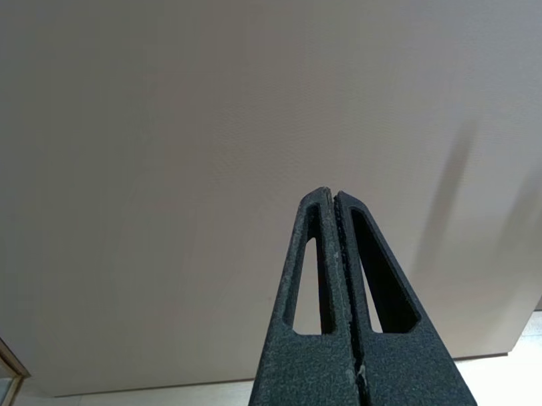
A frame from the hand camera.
**Question:** How much distance separates the camera from pixel (x=459, y=165)?
[a] 22.0 inches
[b] 38.9 inches
**Answer:** a

**Question:** Farther one, pixel (x=103, y=45) or pixel (x=211, y=182)?
[a] pixel (x=211, y=182)
[b] pixel (x=103, y=45)
**Answer:** a

**Question:** Please estimate how far pixel (x=103, y=45) lies from pixel (x=459, y=165).
[a] 85.8 inches
[b] 29.6 inches
[c] 17.4 inches
[d] 50.4 inches
**Answer:** c

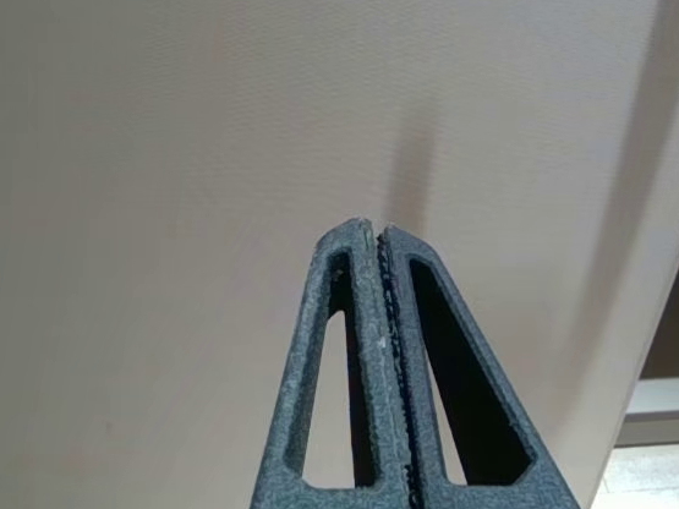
**Question:** How much distance separates the camera from pixel (x=29, y=423)?
[a] 13.0 inches
[b] 26.7 inches
**Answer:** b

**Question:** Farther one, pixel (x=652, y=247) or pixel (x=560, y=81)?
[a] pixel (x=560, y=81)
[b] pixel (x=652, y=247)
**Answer:** b

**Question:** Please estimate how far pixel (x=178, y=351) lies from pixel (x=9, y=318).
[a] 11.3 inches
[b] 5.3 inches
**Answer:** b

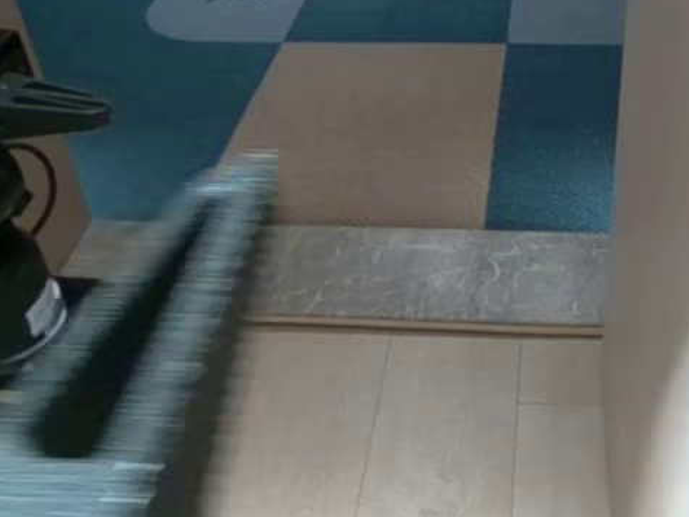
**Question:** How much distance separates the camera from pixel (x=277, y=31)?
[a] 91.1 inches
[b] 42.9 inches
[c] 193.3 inches
[d] 410.2 inches
**Answer:** a

**Question:** Farther one, pixel (x=412, y=270) or pixel (x=685, y=229)?
[a] pixel (x=685, y=229)
[b] pixel (x=412, y=270)
**Answer:** b

**Question:** Please estimate how far pixel (x=685, y=229) lies from pixel (x=277, y=31).
[a] 600.9 inches
[b] 71.0 inches
[c] 144.7 inches
[d] 294.9 inches
**Answer:** b

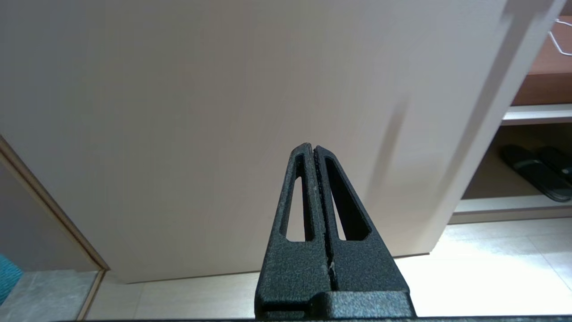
**Question:** How much distance separates the camera from pixel (x=390, y=181)?
[a] 26.3 inches
[b] 15.5 inches
**Answer:** a

**Question:** Please estimate how far pixel (x=36, y=90) lies from pixel (x=90, y=257).
[a] 49.6 inches
[b] 20.7 inches
[c] 32.0 inches
[d] 76.8 inches
**Answer:** b

